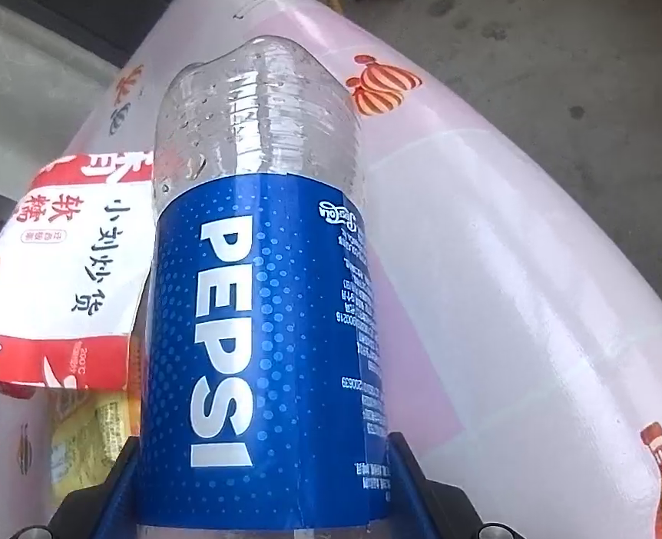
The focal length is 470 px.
Looking at this photo, what's the depth of the Pepsi bottle located at (258, 347), in mm? Digits only. 94
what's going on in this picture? a clear plastic pepsi bottle with a blue label sits between dark gripper fingers, over a pale pink and white printed surface with a red and white paper packet beside it.
Is it more than 80 mm from the camera to point (421, 114)? Answer yes or no. Yes.
How far from the camera would you say point (103, 146) is, in mm? Digits only. 461
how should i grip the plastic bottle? hold it gently around the middle so the thin plastic doesn't get crushed.
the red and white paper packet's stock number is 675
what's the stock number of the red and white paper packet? it's 675
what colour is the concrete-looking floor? dark grey
Looking at this photo, what's the depth of point (238, 414), in mm? Digits only. 87
